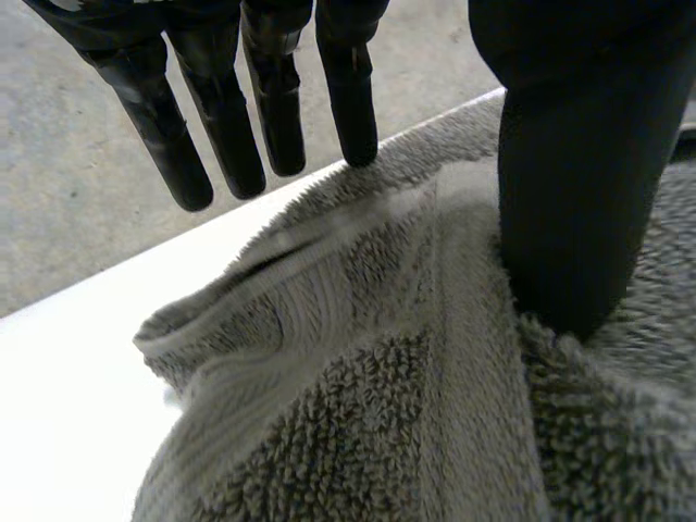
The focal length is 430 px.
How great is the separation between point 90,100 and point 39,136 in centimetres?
7.1

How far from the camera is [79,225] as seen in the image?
52.9 cm

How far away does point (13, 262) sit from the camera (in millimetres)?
508

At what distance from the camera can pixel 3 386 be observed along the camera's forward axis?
33.9 cm

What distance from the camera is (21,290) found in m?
0.52

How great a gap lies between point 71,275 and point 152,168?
6.74 inches

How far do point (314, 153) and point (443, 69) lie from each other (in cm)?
27.1

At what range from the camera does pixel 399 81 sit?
679mm

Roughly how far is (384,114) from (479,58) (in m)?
0.22

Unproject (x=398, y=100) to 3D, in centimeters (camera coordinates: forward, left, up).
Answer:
(68.5, -8.0, 26.4)

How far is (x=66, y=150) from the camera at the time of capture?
50.6 cm

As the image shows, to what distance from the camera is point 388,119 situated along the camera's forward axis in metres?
0.69

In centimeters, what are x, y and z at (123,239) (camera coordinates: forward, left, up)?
(55.5, 29.5, 3.2)

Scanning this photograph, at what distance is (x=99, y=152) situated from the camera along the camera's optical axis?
52.1 cm

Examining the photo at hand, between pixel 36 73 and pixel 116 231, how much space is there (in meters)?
0.19

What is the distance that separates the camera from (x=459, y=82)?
72.9 cm

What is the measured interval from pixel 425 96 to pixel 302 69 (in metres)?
0.22

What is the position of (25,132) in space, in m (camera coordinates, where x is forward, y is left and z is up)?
(0.485, 0.371, 0.152)
